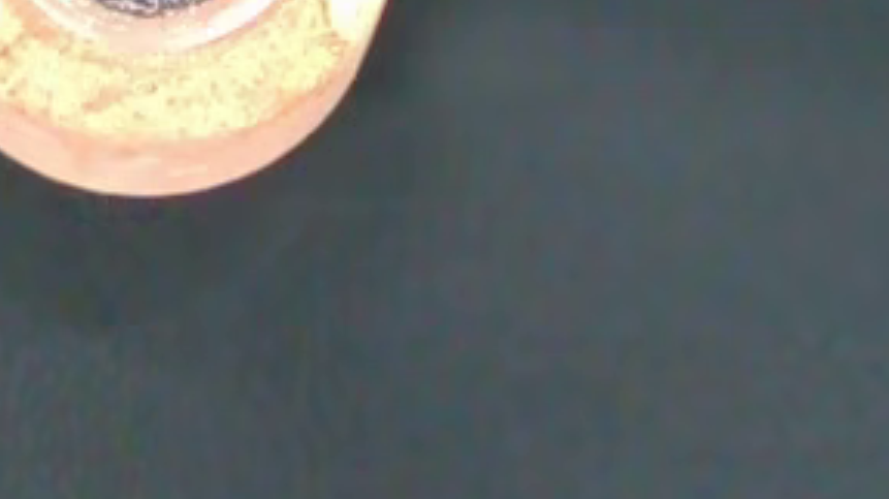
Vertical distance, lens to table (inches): 11.6
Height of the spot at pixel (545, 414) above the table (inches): 0.0
